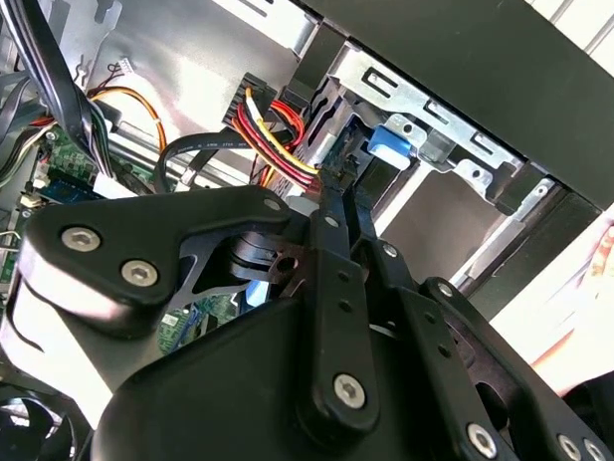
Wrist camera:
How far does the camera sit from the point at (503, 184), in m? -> 0.153 metres.
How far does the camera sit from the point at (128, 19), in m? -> 0.261 metres.
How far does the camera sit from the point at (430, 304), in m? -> 0.098 metres.
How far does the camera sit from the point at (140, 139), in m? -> 0.297 metres.
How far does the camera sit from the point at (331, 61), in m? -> 0.126 metres.
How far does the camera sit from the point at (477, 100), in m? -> 0.129 metres.
